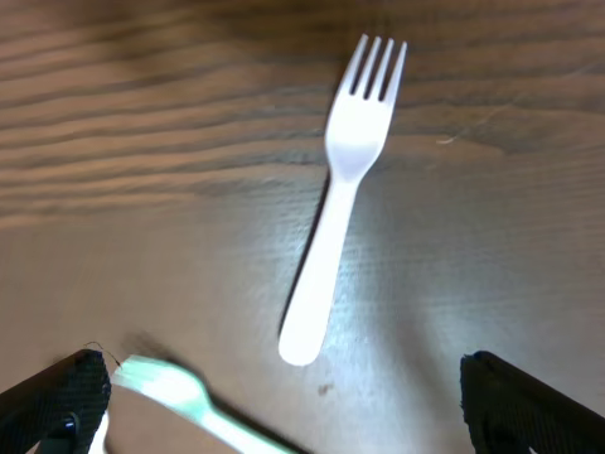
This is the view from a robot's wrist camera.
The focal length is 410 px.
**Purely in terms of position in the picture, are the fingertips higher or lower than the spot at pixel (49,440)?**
higher

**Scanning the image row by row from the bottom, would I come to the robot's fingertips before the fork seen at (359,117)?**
yes

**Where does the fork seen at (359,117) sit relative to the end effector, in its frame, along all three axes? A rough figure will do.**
right by 4 centimetres / up by 4 centimetres / forward by 11 centimetres

